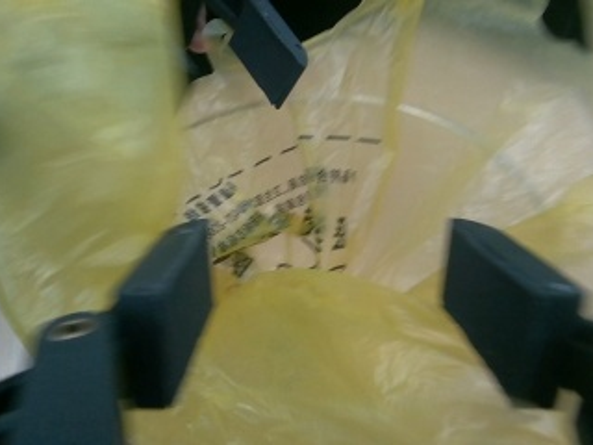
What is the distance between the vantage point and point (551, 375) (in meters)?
0.068

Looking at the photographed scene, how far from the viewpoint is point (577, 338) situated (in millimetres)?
65

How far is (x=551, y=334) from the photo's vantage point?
65 millimetres

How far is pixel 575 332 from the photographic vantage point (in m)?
0.066

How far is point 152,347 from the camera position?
6.7 centimetres

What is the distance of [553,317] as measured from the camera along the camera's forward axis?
65 mm

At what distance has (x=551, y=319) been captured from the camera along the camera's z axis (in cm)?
6.5
